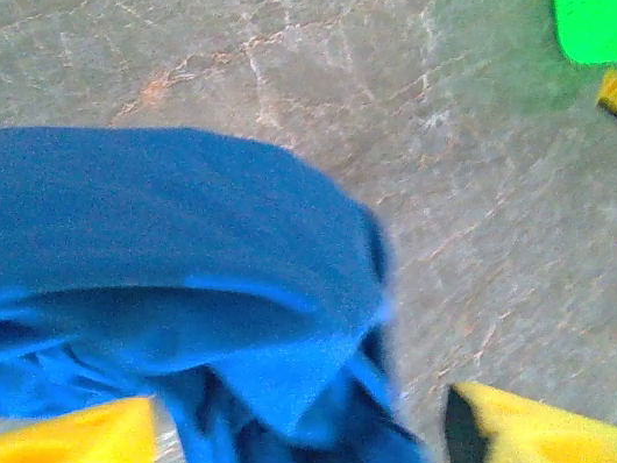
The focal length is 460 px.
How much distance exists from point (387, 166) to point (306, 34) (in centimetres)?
10.1

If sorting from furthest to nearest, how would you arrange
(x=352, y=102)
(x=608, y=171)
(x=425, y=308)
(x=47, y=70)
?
(x=608, y=171), (x=425, y=308), (x=352, y=102), (x=47, y=70)

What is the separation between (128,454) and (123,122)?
7.28 inches

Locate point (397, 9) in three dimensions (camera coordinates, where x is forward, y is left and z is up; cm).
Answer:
(32.0, -6.1, 15.3)

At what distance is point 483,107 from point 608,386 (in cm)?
33.6

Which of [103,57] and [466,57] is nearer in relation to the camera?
[103,57]

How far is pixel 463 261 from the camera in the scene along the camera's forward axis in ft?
1.185

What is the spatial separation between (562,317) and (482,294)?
0.400 ft

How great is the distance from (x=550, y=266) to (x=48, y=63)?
1.374 feet

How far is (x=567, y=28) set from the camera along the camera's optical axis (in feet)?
1.323

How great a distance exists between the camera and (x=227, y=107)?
255 mm

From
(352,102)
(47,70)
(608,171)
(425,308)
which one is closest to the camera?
(47,70)

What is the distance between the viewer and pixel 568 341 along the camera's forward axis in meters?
0.443

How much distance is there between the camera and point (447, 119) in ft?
1.142

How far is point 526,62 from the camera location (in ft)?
1.305

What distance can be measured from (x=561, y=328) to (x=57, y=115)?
44.7cm

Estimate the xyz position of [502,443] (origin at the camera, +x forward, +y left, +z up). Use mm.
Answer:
(73, -31, -34)

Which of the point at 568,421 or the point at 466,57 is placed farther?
the point at 466,57

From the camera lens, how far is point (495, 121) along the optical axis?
0.377 m

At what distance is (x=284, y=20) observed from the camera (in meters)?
0.273

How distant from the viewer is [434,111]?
340mm

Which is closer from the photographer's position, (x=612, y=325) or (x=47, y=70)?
(x=47, y=70)

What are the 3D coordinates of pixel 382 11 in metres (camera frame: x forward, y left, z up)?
(0.313, -0.050, 0.149)
